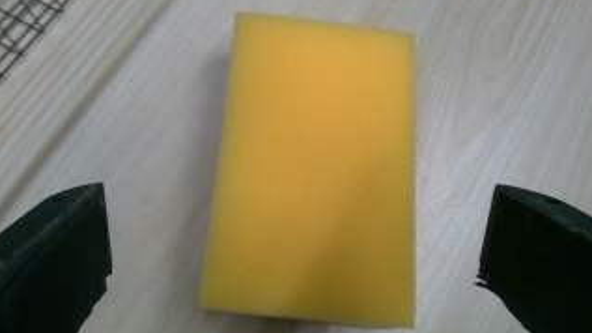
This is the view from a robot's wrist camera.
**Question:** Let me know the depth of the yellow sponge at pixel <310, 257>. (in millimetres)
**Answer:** Around 130 millimetres

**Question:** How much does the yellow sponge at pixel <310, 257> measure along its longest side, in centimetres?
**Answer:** Around 11 centimetres

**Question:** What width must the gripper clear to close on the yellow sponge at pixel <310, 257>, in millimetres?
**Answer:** Around 67 millimetres

